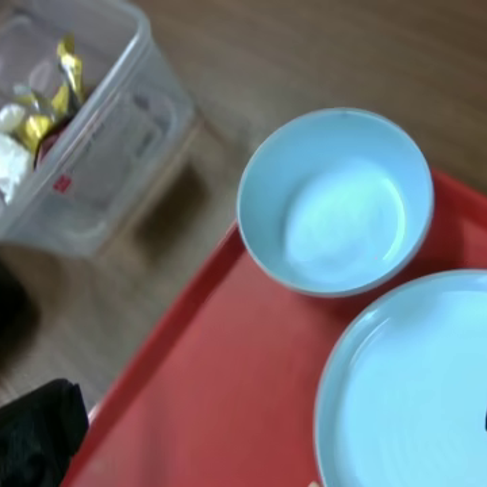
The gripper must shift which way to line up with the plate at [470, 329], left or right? right
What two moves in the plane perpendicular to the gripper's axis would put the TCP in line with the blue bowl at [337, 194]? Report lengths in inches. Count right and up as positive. (1.4, -1.1)
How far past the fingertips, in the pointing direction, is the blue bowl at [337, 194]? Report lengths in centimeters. 22.7
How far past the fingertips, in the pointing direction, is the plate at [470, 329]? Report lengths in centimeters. 15.0
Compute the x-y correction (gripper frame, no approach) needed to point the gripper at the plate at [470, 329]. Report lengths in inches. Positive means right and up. (4.4, -3.5)
